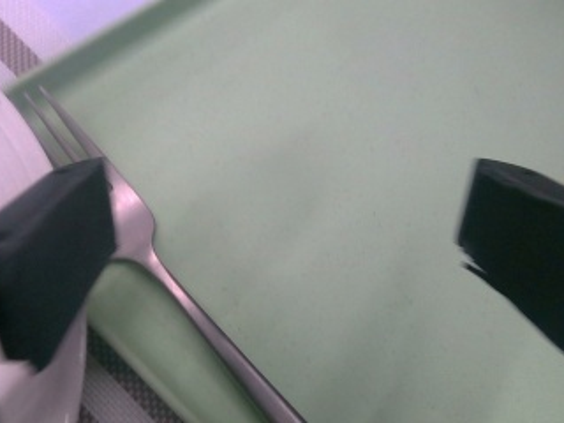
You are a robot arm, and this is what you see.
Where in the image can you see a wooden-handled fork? No wooden-handled fork in view, so I can't say.
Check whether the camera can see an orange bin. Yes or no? No.
How far into the scene is the surface at (x=520, y=27), counting from the camera? Measure in millimetres. Reply in plain English. It's about 232 mm away.
